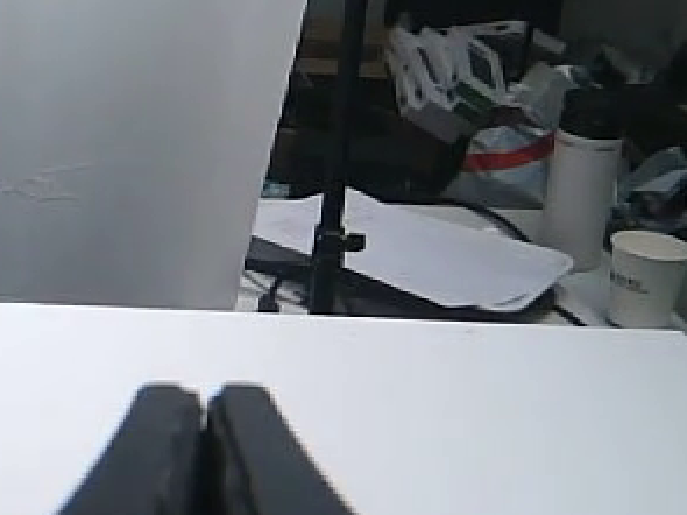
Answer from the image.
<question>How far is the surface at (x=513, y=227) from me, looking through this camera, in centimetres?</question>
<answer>139.5 centimetres or so.</answer>
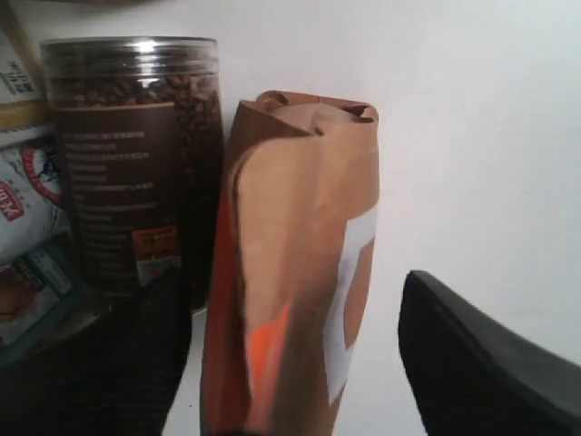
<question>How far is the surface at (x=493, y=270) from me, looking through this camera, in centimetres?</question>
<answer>23.7 centimetres or so.</answer>
